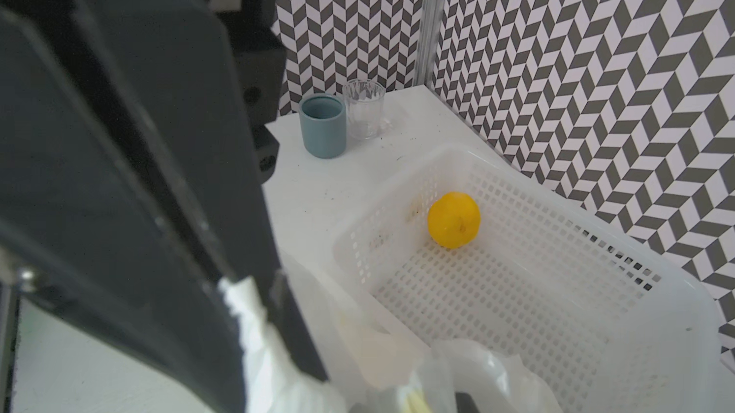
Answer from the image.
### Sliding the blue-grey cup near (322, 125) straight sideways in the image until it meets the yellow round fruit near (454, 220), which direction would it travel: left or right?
right

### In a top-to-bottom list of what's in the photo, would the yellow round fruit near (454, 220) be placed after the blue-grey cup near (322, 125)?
yes

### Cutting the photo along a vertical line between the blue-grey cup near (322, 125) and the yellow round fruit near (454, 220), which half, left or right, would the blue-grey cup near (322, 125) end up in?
left

